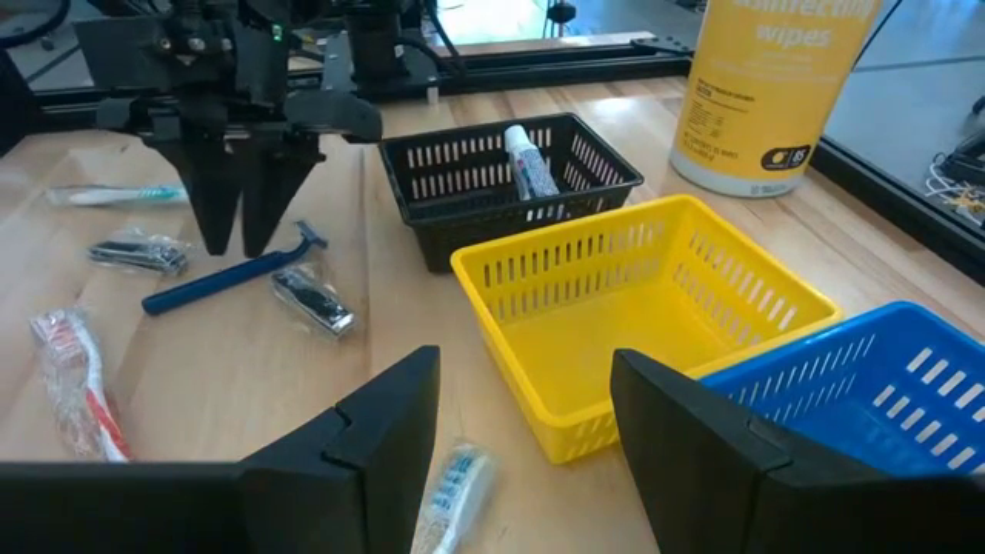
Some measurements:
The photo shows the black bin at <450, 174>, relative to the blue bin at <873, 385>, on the left.
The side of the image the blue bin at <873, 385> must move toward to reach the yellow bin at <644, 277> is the left.
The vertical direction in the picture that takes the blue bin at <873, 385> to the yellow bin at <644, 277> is up.
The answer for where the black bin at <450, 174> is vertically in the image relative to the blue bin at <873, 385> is up.
